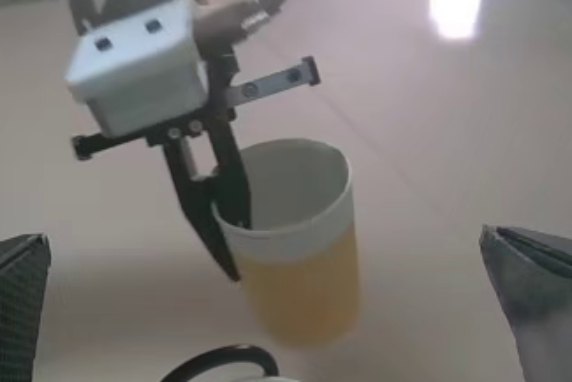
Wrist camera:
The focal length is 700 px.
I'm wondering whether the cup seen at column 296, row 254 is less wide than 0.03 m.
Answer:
No
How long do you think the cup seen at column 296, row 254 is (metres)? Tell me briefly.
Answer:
0.099 m or so.
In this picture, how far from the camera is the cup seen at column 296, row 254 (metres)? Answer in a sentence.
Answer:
I'd estimate 0.302 m.
